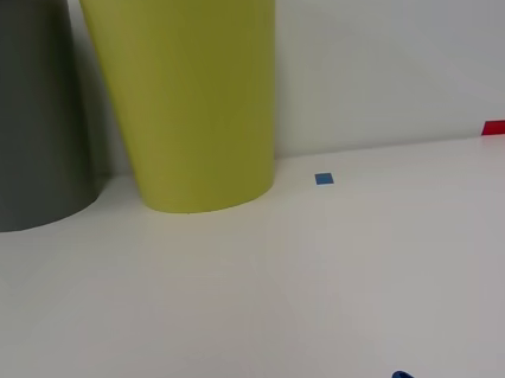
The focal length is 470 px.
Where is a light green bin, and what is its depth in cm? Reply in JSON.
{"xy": [191, 77], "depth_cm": 42.0}
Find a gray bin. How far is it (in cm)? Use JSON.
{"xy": [12, 113], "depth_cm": 45.8}
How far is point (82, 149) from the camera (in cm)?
53.9
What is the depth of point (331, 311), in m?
0.305
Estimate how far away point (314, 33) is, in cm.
56.0
